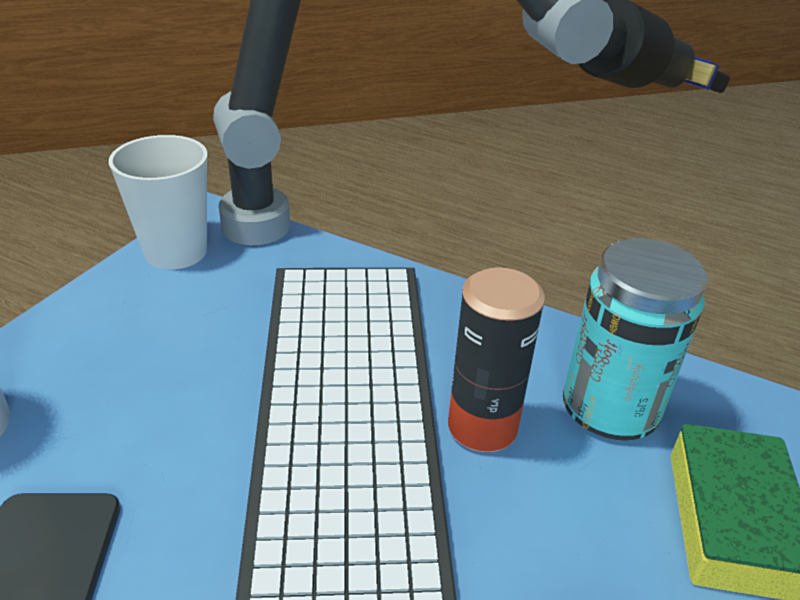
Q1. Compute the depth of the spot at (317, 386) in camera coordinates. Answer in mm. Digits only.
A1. 568

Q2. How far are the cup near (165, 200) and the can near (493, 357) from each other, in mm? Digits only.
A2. 338

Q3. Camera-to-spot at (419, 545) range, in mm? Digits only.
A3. 460

